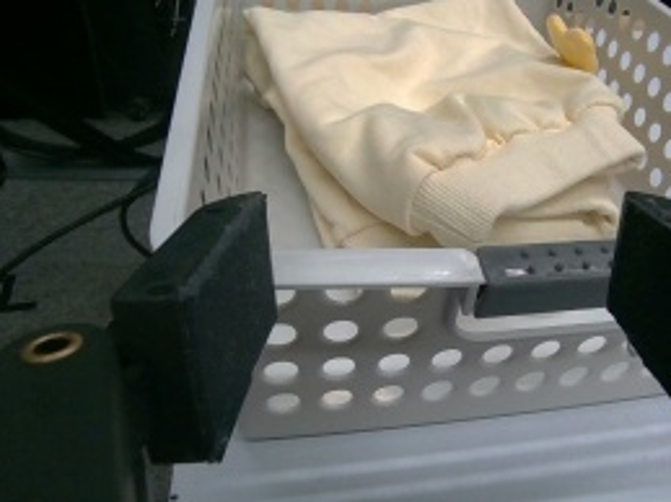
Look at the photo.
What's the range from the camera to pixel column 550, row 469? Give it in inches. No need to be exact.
roughly 6 inches

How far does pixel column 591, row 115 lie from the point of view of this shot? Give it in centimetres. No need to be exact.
roughly 22 centimetres

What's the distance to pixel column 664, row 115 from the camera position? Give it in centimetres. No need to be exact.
roughly 24 centimetres

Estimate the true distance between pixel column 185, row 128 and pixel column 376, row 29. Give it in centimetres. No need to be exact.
roughly 20 centimetres

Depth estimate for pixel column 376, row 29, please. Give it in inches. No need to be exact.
roughly 12 inches

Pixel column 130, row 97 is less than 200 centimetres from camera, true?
yes

